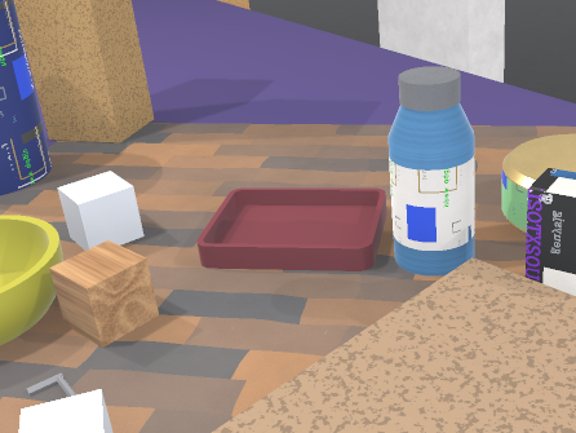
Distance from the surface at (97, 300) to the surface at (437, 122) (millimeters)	179
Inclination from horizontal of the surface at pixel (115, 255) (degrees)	0
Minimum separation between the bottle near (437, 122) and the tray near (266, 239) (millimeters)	10
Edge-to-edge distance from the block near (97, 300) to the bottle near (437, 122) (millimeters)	126
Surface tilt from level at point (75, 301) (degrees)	90
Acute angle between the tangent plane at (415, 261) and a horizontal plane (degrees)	90
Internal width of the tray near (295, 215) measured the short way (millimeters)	68
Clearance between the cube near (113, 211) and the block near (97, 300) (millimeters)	53
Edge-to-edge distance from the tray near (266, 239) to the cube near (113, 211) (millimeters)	45
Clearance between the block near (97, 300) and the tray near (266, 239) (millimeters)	44
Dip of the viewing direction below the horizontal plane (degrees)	26
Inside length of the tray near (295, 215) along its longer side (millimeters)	91
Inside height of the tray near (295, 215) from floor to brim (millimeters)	10
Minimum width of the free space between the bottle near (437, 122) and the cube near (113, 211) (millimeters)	154
